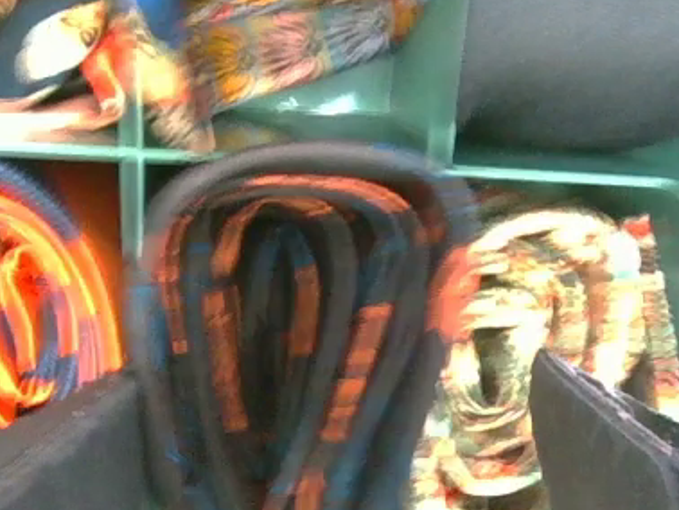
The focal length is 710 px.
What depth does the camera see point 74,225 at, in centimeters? 13.8 cm
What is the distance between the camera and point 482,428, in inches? 7.4 in
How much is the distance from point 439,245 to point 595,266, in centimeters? 6.4 cm
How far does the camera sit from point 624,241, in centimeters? 15.4 cm
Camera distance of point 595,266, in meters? 0.163 m
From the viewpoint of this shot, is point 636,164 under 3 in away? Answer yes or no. No
